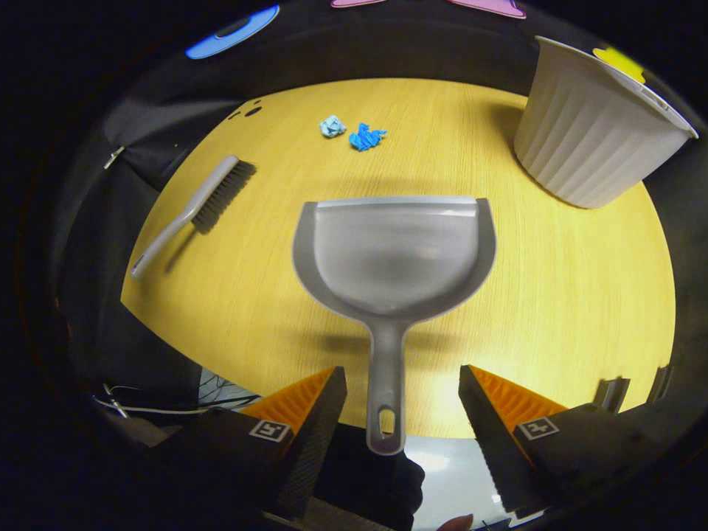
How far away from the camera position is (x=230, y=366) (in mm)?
257

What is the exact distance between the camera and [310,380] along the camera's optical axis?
4.82 inches

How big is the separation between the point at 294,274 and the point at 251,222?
0.13 meters

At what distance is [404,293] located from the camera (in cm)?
22.6

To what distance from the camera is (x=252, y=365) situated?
249mm

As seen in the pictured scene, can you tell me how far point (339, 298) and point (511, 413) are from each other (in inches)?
7.65

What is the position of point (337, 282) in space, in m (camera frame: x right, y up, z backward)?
(-0.018, -0.020, -0.249)

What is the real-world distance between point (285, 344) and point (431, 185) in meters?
0.28

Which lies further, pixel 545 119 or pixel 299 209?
pixel 299 209

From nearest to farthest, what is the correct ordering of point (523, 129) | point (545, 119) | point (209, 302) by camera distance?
point (545, 119) < point (523, 129) < point (209, 302)

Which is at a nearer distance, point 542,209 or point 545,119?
point 545,119

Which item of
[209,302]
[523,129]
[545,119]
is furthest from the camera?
[209,302]

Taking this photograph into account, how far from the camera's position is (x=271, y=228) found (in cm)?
31.1

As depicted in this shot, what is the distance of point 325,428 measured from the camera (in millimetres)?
92

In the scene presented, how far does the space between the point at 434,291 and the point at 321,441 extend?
17.9 cm

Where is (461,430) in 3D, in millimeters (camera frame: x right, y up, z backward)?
(98, -192, -165)

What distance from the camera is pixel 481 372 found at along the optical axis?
4.37 inches

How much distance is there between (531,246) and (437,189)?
0.14 m

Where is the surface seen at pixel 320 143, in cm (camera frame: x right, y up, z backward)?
(-6.9, 24.2, -36.2)

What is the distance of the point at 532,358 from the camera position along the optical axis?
0.17 metres

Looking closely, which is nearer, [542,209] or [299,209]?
[542,209]

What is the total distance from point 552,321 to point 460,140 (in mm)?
317

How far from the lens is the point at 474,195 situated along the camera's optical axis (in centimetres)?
25.2
